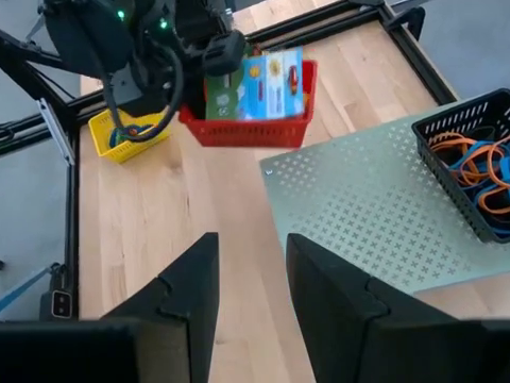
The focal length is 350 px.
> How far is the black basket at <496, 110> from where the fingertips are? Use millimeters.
The black basket at <496, 110> is 433 mm away.
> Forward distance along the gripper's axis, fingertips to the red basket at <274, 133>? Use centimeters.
The red basket at <274, 133>: 29.3 cm.
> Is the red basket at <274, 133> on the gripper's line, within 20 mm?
no
